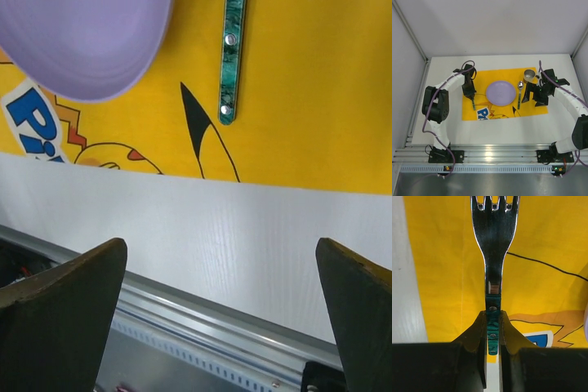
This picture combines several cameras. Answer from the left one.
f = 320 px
> How far do I shift left or right to line up with the aluminium rail at (213, 327)? Reply in plain English.
Should be 1.6 centimetres left.
> Distance the end effector must still advance to come level with the aluminium rail at (213, 327)? Reply in plain English.
5.2 centimetres along the approach axis.
